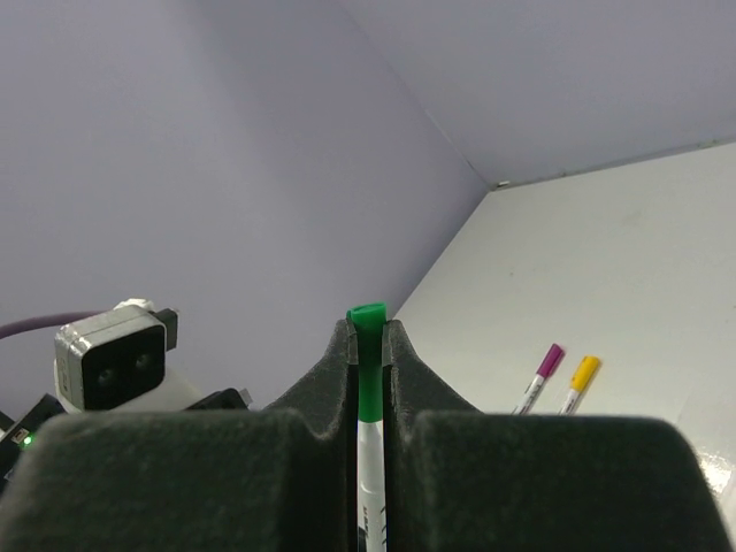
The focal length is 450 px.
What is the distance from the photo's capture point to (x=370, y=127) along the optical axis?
2.774 ft

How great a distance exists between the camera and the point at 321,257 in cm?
81.8

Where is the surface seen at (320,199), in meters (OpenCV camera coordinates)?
(-0.099, -0.148, 0.811)

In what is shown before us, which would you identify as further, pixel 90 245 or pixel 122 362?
pixel 90 245

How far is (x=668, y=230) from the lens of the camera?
505 mm

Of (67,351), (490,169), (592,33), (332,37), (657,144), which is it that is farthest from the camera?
(490,169)

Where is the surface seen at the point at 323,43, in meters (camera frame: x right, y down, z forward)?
(-0.092, -0.425, 0.797)

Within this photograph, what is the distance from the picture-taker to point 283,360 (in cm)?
79.7

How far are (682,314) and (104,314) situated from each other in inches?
18.42

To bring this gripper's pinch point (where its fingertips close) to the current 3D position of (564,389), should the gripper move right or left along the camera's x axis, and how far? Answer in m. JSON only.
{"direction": "right", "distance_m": 0.194}

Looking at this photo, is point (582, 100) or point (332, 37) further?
point (332, 37)

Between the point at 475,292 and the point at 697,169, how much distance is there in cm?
32.4

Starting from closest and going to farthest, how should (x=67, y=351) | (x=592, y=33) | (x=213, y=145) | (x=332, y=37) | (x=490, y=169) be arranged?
1. (x=67, y=351)
2. (x=592, y=33)
3. (x=213, y=145)
4. (x=332, y=37)
5. (x=490, y=169)

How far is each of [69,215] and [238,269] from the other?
9.92 inches

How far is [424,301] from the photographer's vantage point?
0.80 m

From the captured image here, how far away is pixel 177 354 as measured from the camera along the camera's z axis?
72.1 centimetres

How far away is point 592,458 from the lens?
3.3 centimetres

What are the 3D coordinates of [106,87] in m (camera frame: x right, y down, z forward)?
(-0.398, -0.287, 0.658)

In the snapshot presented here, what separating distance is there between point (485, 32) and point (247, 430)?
765 millimetres

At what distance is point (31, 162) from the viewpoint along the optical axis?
624mm

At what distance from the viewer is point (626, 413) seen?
0.39 metres

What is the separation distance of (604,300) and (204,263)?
0.58m

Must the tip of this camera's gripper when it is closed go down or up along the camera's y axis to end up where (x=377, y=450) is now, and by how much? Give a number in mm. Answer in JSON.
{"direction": "down", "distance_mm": 38}

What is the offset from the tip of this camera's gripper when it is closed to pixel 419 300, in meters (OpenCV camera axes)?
(0.080, 0.018, 0.674)

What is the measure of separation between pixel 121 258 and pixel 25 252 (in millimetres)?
118

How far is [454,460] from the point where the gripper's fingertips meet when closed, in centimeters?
11.7

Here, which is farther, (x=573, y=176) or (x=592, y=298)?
(x=573, y=176)
